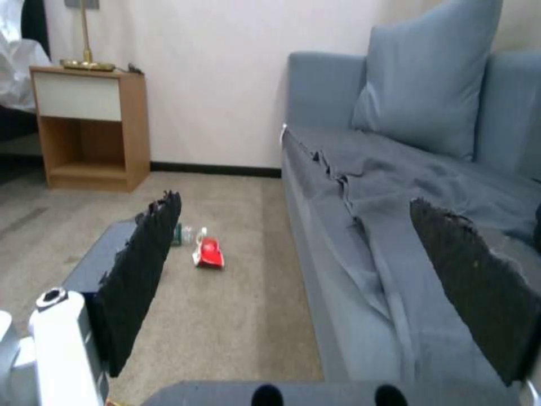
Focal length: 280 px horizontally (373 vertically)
- How much depth separates point (65, 110) from point (328, 47)?
(a) 218 mm
(b) 325 mm
(c) 146 mm
(d) 98 mm
- b
- How much depth separates point (434, 304) from point (323, 357)?
(a) 128 mm
(b) 609 mm
(c) 1329 mm
(d) 279 mm
- d
- How much depth separates point (224, 326) from point (128, 49)?
(a) 812 mm
(b) 502 mm
- a
